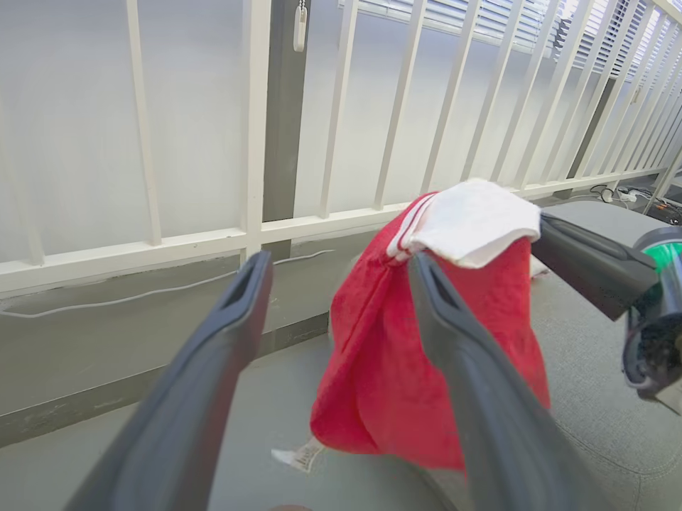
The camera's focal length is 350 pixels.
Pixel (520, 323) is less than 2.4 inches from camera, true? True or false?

false

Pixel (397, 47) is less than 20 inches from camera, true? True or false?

false

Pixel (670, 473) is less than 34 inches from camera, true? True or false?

true

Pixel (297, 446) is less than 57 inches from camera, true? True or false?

true

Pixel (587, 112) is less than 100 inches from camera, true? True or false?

true

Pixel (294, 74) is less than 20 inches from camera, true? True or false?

false

